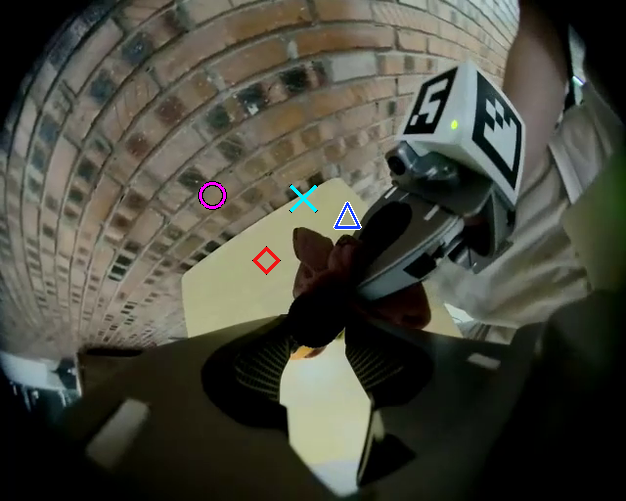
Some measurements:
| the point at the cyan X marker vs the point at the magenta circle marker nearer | the point at the magenta circle marker |
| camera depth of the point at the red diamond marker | 34.6 centimetres |
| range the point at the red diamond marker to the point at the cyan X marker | 18.9 centimetres |
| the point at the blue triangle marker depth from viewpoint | 34.1 centimetres |
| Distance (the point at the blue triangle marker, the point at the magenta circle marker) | 31.0 centimetres |
